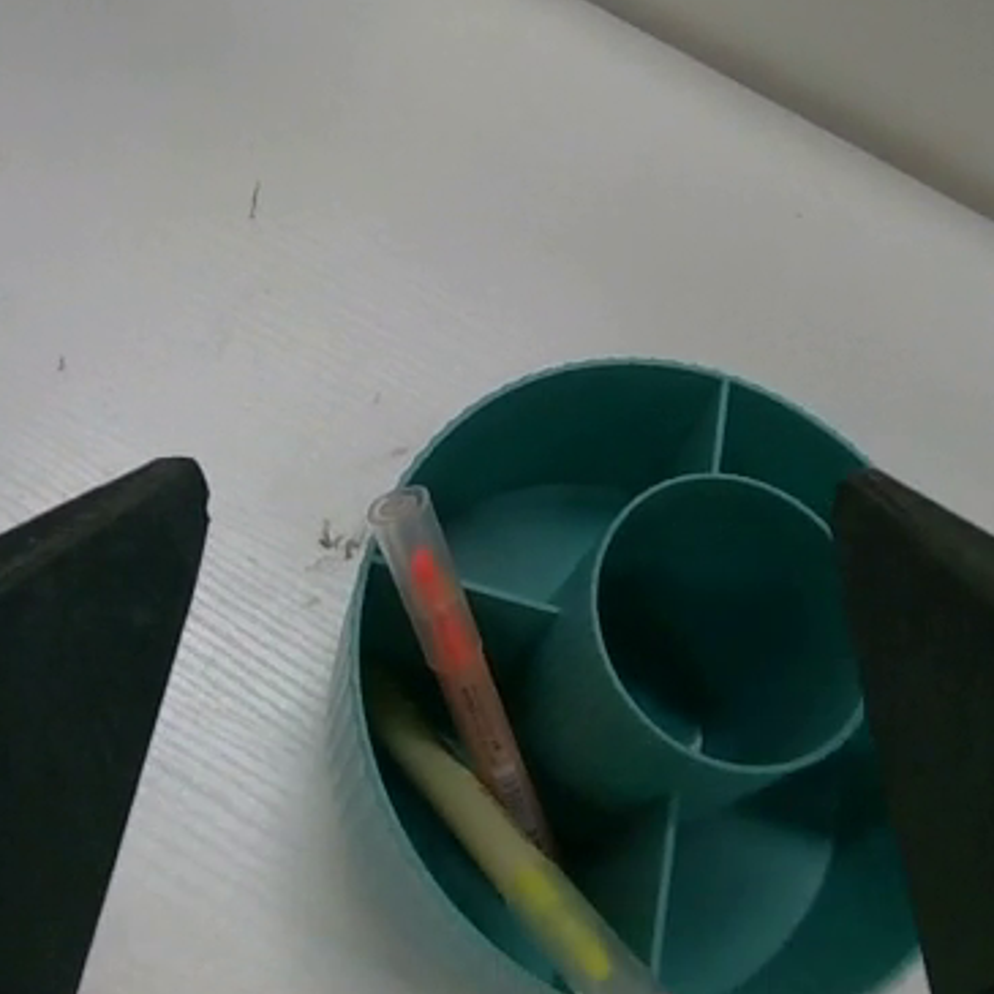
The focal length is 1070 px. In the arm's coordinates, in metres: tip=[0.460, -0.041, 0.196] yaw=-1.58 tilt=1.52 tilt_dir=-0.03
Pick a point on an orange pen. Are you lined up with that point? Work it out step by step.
Orange pen: pixel (404, 518)
Where the gripper would land if lowered vertically: (337, 794)
Gap right in the image ≈ -0.005 m (measured parallel to the ground, though from here the point appears right of the landing spot)
Gap up in the image ≈ 0.027 m
Image right, in the arm's axes = (cos(yaw), sin(yaw)) = (cos(-1.58), sin(-1.58)) = (-0.009, -1.000)
Image up, in the arm's axes = (-sin(yaw), cos(yaw)) = (1.000, -0.009)
Move = gap right * image right + gap up * image up = -0.005 * (-0.009, -1.000) + 0.027 * (1.000, -0.009) = (0.027, 0.005) m
New position = tip + move = (0.460, -0.041) + (0.027, 0.005) = (0.487, -0.036) m
Distance to move = sqrt(0.027^2 + 0.005^2) = 0.027 m
Lined up (within 0.02 m)? 0.027 >= 0.02, so no
